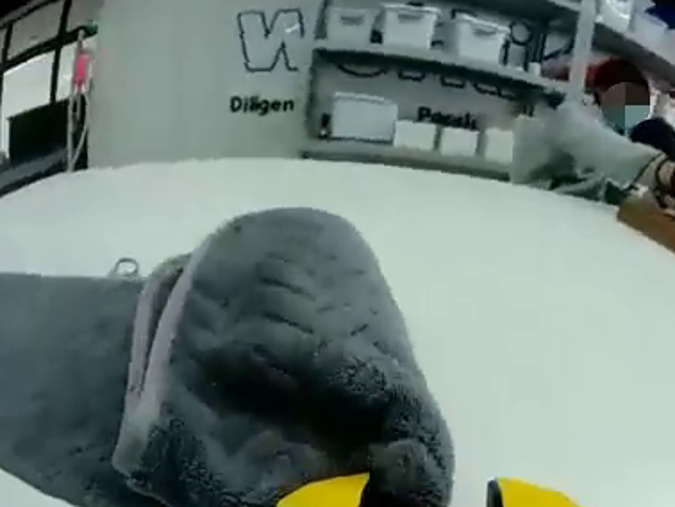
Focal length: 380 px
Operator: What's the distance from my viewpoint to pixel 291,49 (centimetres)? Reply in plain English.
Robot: Measured from the camera, pixel 291,49 is 231.6 cm away.
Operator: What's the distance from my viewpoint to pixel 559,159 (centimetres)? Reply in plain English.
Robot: Measured from the camera, pixel 559,159 is 111.2 cm away.
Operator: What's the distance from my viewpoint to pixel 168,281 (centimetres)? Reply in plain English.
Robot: Measured from the camera, pixel 168,281 is 19.9 cm away.
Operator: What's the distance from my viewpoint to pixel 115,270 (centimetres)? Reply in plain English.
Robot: Measured from the camera, pixel 115,270 is 29.6 cm away.
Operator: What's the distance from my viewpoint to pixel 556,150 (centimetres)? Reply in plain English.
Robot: Measured from the camera, pixel 556,150 is 110.8 cm away.
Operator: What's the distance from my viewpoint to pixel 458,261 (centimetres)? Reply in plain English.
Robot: Measured from the camera, pixel 458,261 is 35.7 cm away.
